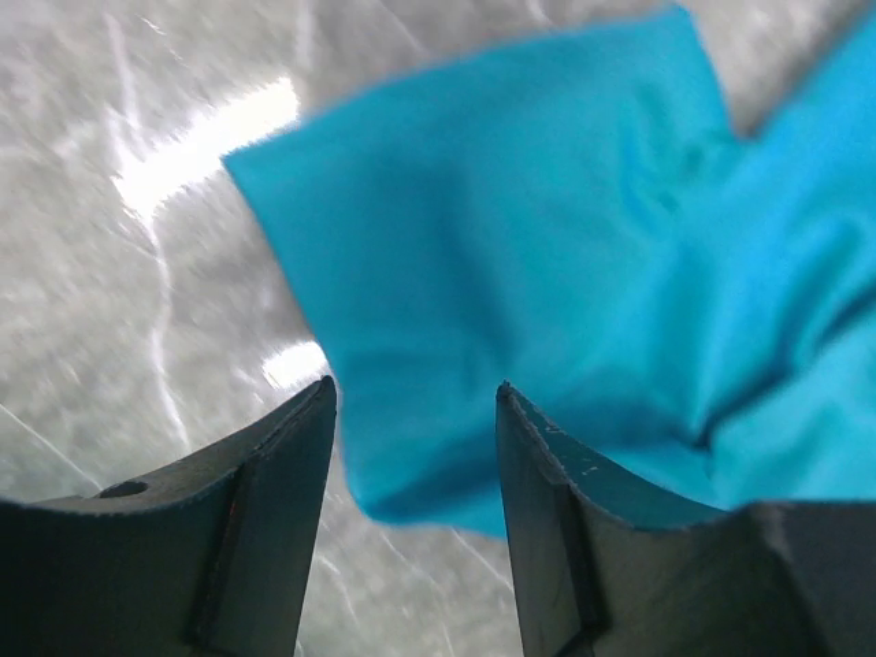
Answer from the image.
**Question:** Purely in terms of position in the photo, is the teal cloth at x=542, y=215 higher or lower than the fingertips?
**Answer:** higher

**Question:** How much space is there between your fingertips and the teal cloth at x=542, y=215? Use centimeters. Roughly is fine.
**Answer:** 7

